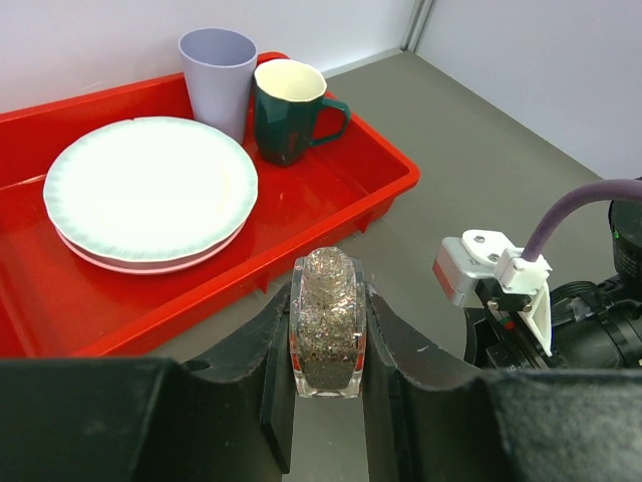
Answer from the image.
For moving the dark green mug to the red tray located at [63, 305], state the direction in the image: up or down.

down

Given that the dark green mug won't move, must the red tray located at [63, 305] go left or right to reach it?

right

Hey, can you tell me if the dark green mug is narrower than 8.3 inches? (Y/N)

Y

